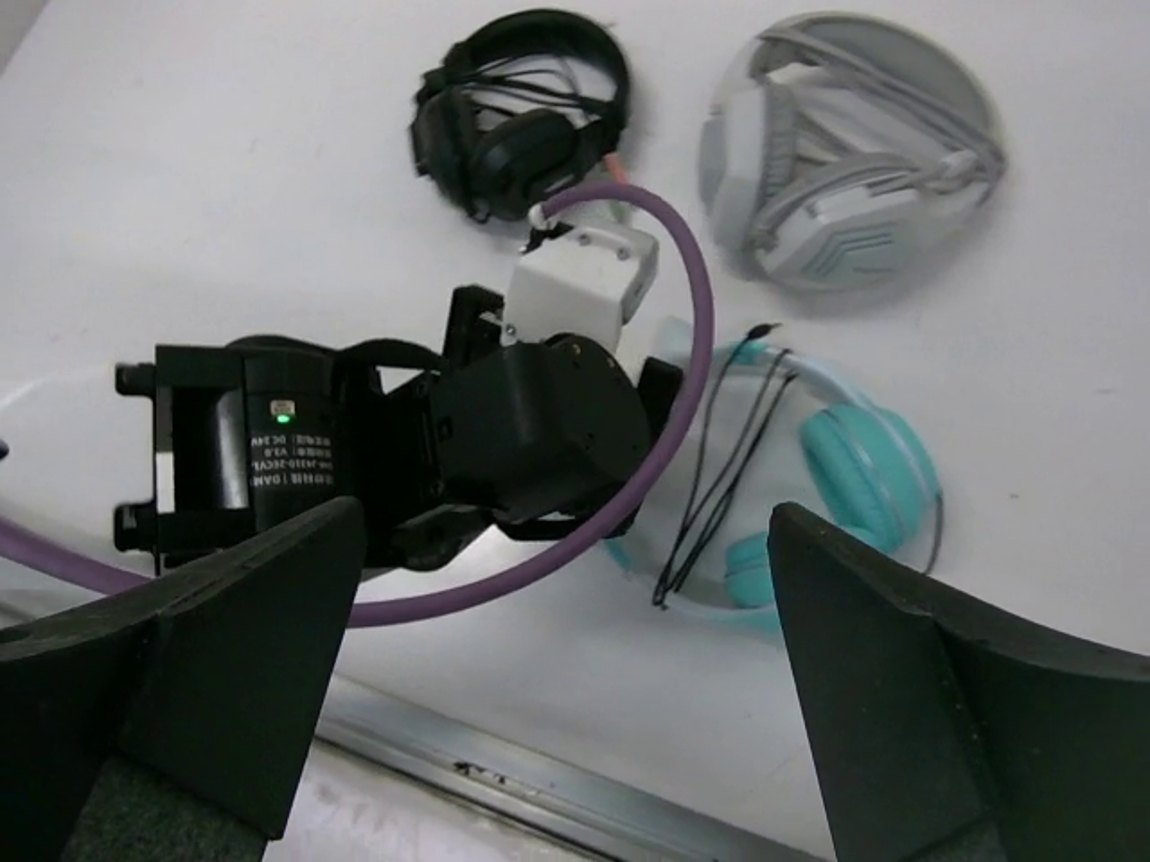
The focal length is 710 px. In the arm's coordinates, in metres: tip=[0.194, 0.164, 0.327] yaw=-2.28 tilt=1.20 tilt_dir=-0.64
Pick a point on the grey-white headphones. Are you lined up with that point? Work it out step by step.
Grey-white headphones: at (840, 223)
Going straight down, the gripper lands at: (671, 612)
Gap right in the picture ≈ 0.110 m
Gap up in the picture ≈ 0.209 m
Picture right, in the arm's axes = (cos(yaw), sin(yaw)) = (cos(-2.28), sin(-2.28)) = (-0.651, -0.759)
Picture up, in the arm's axes = (-sin(yaw), cos(yaw)) = (0.759, -0.651)
Move = gap right × picture right + gap up × picture up = 0.110 × (-0.651, -0.759) + 0.209 × (0.759, -0.651) = (0.087, -0.220) m
Target = tip + move = (0.194, 0.164) + (0.087, -0.220) = (0.281, -0.056) m
Length of the move = √(0.087² + (-0.220)²) = 0.237 m
Lined up (within 0.02 m)? 0.237 ≥ 0.02, so no
